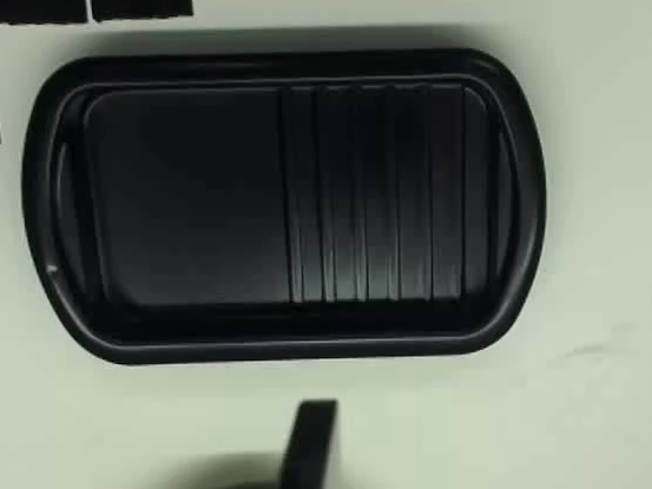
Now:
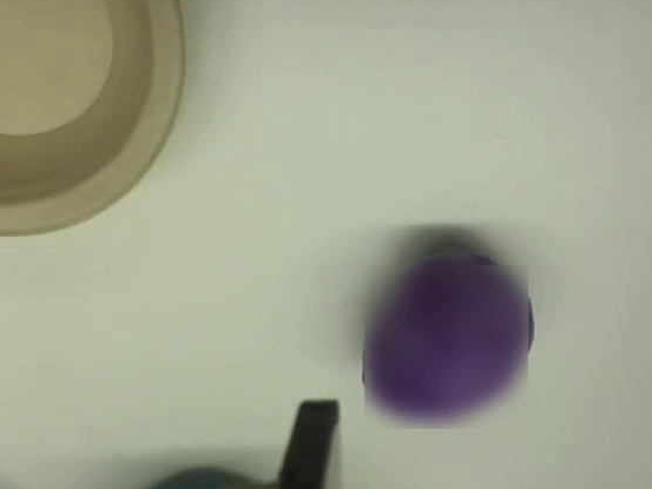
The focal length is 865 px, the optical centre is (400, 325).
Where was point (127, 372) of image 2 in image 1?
out of view
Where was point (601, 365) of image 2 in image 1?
out of view
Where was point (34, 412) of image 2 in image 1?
out of view
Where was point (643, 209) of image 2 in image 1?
out of view
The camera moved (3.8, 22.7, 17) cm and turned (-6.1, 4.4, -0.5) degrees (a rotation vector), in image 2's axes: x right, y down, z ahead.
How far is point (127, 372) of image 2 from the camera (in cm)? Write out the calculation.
In image 1: out of view, so can't triangulate
Estimated depth ≈ 42.8 cm
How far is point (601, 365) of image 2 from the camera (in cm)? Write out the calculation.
In image 1: out of view, so can't triangulate
Estimated depth ≈ 45.3 cm
